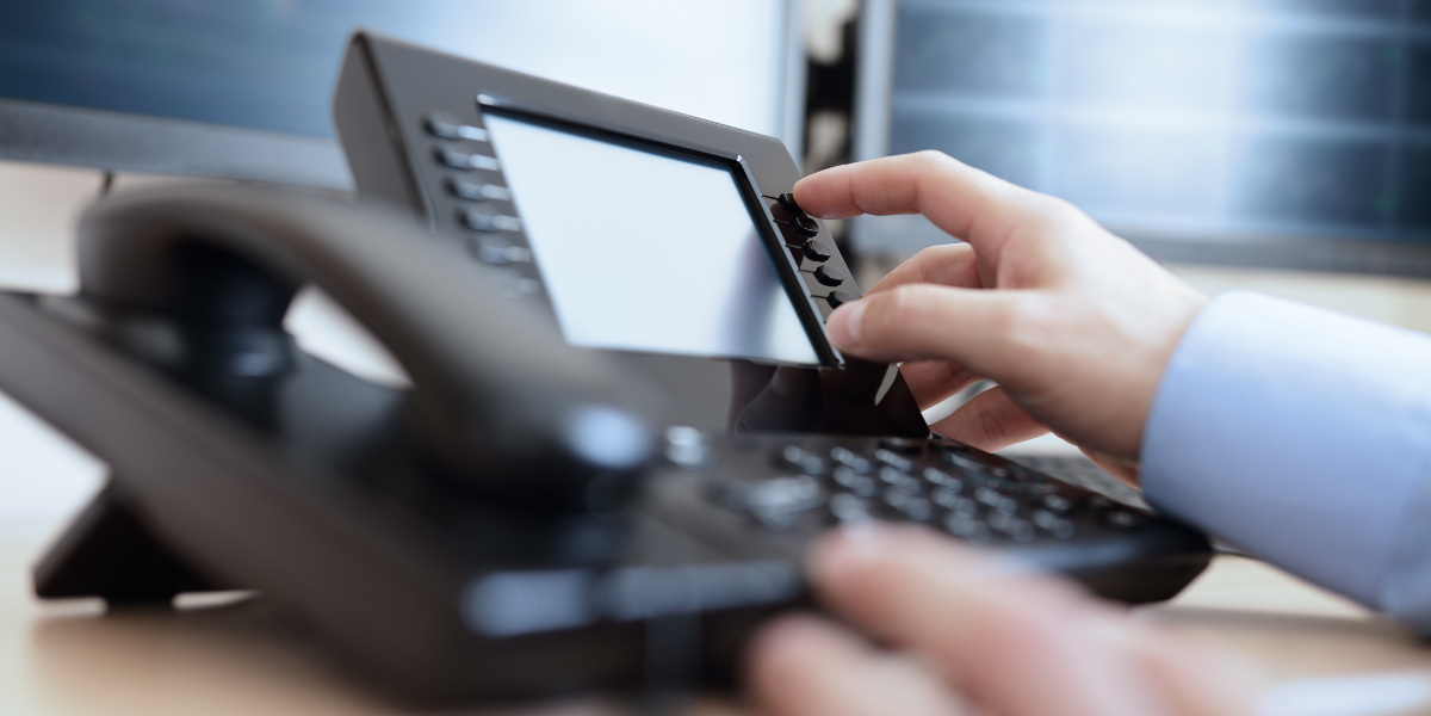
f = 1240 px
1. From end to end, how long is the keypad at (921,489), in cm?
Approx. 12.4 cm
